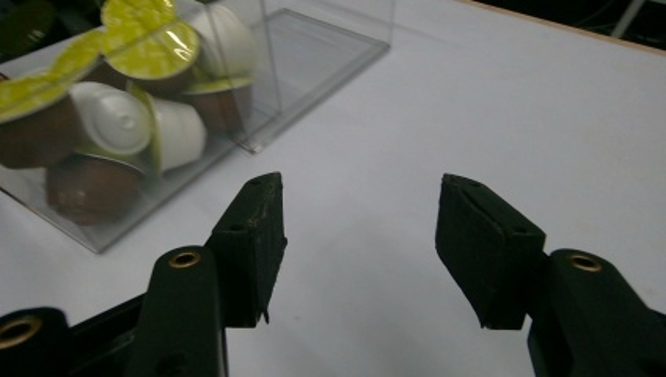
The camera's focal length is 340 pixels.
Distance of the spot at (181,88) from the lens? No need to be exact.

It's 21 centimetres away.

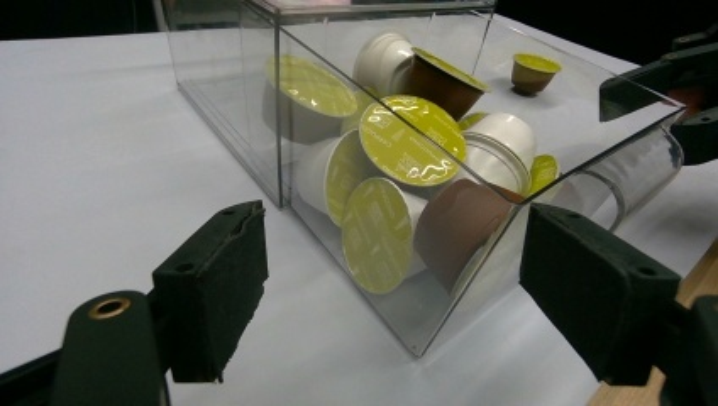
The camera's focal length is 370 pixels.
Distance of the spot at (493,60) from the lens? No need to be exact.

It's 25 centimetres away.

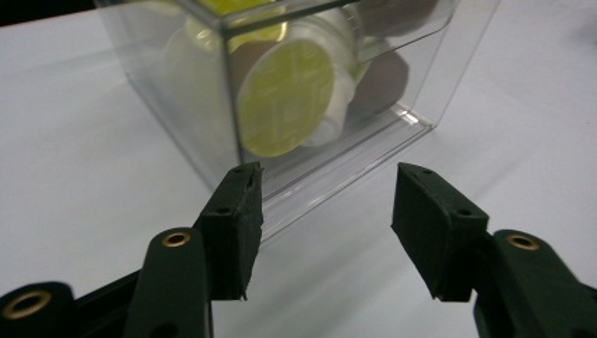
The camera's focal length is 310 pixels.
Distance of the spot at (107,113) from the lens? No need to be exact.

It's 22 centimetres away.

